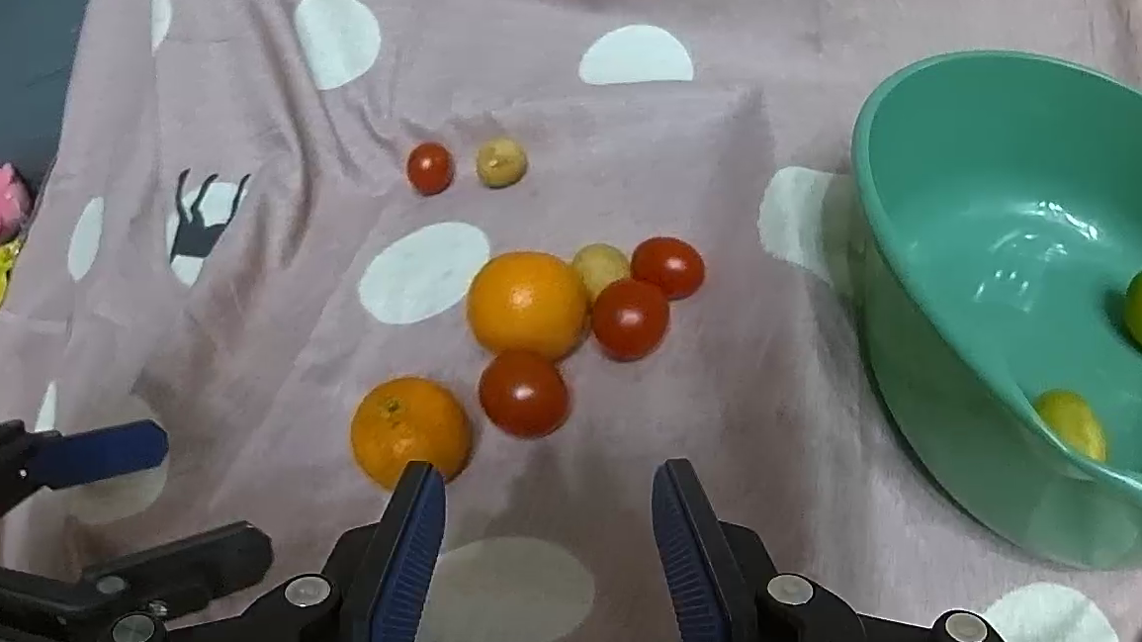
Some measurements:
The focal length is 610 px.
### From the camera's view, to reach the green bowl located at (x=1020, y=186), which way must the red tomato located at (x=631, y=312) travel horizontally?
right

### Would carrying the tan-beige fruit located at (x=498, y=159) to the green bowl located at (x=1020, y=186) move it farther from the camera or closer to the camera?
closer

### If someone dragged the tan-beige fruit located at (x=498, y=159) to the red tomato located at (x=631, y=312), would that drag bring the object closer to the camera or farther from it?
closer

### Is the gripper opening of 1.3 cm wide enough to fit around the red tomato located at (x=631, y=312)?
No

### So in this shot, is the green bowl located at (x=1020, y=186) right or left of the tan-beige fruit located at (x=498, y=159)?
right

